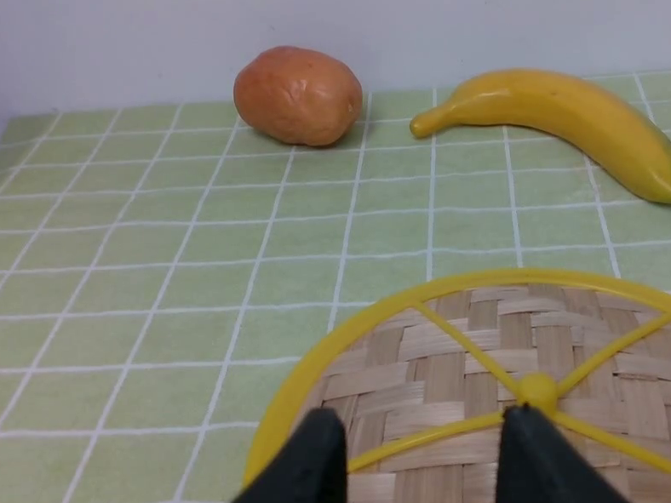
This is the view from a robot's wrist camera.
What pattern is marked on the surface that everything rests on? A grid of pale lines
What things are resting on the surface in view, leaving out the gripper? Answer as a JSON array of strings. ["brown potato-like object", "banana", "round woven object with a rim and a knob"]
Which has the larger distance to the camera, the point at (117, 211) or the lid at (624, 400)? point at (117, 211)
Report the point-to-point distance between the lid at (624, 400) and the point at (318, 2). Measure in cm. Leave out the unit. 36.6
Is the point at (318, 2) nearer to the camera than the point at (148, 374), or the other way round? point at (148, 374)
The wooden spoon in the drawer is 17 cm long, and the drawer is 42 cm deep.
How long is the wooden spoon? 17 cm
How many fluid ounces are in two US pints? 32 fluid ounces
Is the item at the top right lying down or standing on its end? Lying down
